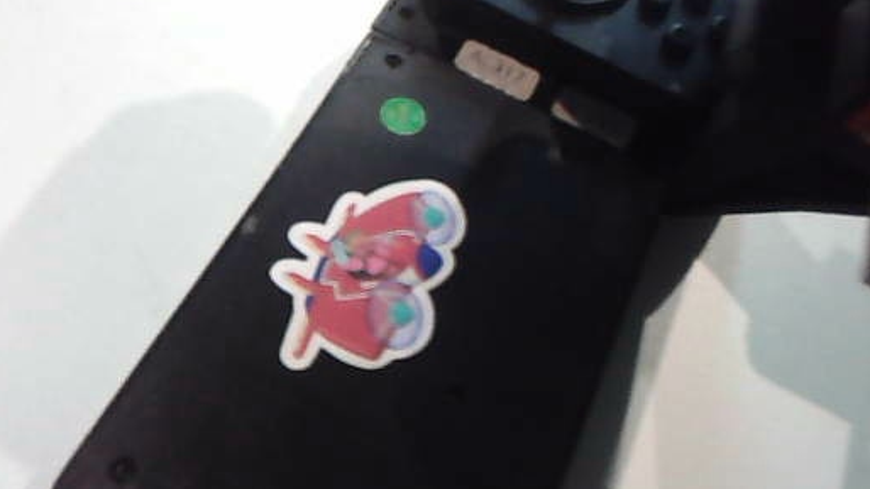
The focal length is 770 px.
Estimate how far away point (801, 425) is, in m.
0.20
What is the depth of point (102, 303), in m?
0.17
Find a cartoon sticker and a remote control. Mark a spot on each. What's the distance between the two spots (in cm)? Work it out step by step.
Cartoon sticker: at (368, 271), depth ≈ 15.5 cm
Remote control: at (432, 435), depth ≈ 14.4 cm
Offset in the image plane ≈ 3.4 cm
Depth offset = 15.5 − 14.4 = 1.1 cm
Distance = √(offset in the image plane² + depth offset²) = √(3.4² + 1.1²) = 3.6 cm
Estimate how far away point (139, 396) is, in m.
0.14
